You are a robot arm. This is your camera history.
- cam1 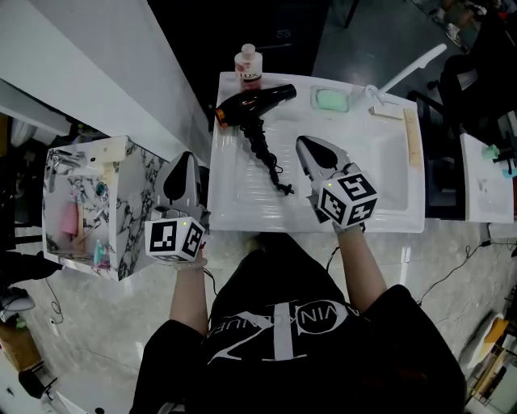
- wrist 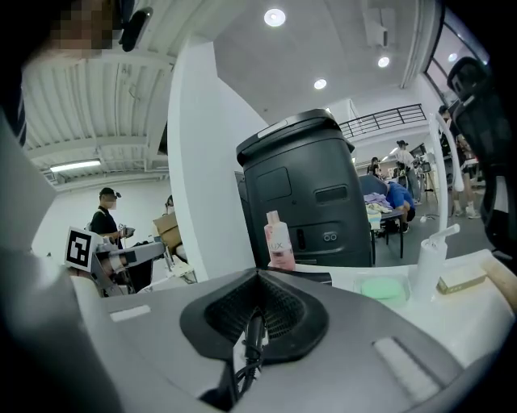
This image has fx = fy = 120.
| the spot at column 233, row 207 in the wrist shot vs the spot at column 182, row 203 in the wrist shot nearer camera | The spot at column 182, row 203 in the wrist shot. |
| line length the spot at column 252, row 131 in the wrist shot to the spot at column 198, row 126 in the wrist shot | 2173 mm. |
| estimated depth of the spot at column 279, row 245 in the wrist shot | 307 mm. |
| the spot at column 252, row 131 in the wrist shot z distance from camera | 2226 mm. |
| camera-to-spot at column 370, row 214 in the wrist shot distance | 913 mm. |
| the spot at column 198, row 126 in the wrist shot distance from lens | 439 mm. |
